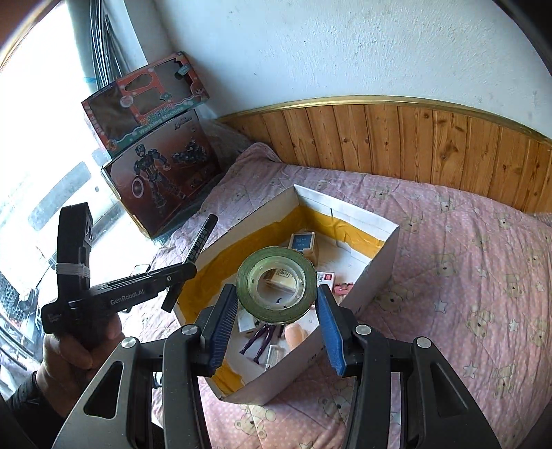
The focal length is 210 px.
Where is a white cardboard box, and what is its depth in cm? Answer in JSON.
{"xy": [349, 226], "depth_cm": 34.2}
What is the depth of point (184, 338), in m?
0.070
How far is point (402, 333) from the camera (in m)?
0.252
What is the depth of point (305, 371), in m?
0.262
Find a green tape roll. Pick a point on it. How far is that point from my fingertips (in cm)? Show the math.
Where the fingertips would meet: pixel (277, 292), depth ≈ 12.9 cm
Green tape roll: pixel (267, 292), depth ≈ 38.3 cm
Forward = object depth − fingertip depth = 38.3 − 12.9 = 25.4 cm
Right of the fingertips ≈ -1.6 cm
Down from the fingertips ≈ 7.1 cm
Total distance = √(forward² + right² + down²) = √(25.4² + (-1.6)² + 7.1²) = 26.4 cm
